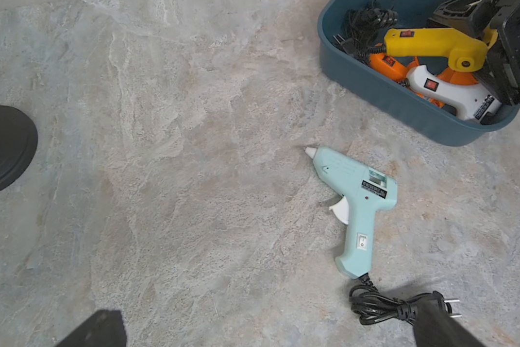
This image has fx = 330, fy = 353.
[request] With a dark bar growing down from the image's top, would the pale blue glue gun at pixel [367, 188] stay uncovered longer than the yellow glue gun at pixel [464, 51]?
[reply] yes
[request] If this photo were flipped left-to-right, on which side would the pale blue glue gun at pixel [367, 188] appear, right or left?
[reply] left
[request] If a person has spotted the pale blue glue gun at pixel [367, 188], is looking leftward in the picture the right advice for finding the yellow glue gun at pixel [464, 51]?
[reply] no
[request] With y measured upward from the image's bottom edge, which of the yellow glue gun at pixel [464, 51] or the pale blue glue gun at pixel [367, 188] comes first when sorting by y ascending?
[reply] the pale blue glue gun
